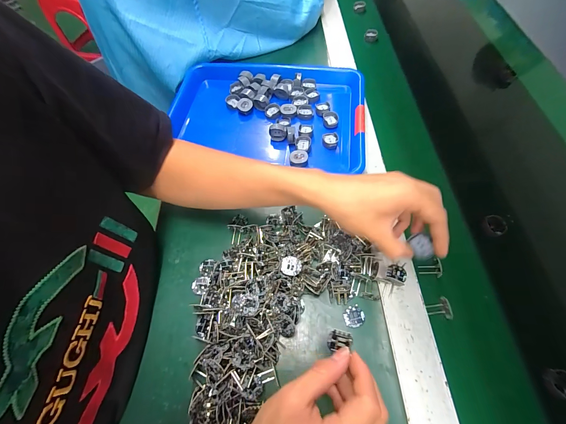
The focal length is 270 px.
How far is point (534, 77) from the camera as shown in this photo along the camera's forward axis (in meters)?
0.916

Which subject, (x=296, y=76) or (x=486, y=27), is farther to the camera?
(x=486, y=27)

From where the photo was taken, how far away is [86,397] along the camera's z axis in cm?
25.4

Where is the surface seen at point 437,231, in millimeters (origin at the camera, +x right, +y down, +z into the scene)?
(150, 19, 257)

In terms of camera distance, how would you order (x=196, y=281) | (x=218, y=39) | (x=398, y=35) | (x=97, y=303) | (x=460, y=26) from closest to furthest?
(x=97, y=303) < (x=196, y=281) < (x=218, y=39) < (x=460, y=26) < (x=398, y=35)

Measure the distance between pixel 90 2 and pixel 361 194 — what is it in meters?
0.659

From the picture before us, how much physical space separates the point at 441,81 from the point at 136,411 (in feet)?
6.769

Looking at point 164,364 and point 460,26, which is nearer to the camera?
point 164,364

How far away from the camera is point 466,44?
1399 millimetres

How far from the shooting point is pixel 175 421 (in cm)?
28.6

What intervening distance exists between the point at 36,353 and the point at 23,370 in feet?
0.038

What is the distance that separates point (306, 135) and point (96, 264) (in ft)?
1.060

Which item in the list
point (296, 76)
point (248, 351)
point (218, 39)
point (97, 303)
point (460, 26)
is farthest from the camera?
point (460, 26)

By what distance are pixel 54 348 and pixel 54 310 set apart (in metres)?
0.029

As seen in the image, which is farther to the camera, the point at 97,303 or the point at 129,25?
the point at 129,25

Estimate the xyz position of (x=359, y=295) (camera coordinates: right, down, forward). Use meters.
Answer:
(0.095, 0.101, 0.330)

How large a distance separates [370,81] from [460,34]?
1.115m

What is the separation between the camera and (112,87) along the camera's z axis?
0.866 feet

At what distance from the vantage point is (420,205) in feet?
0.801

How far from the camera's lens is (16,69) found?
178 millimetres

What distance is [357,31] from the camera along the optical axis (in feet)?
2.210

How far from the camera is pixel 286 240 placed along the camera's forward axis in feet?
1.201

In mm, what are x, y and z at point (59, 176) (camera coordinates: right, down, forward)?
(-171, -27, 213)
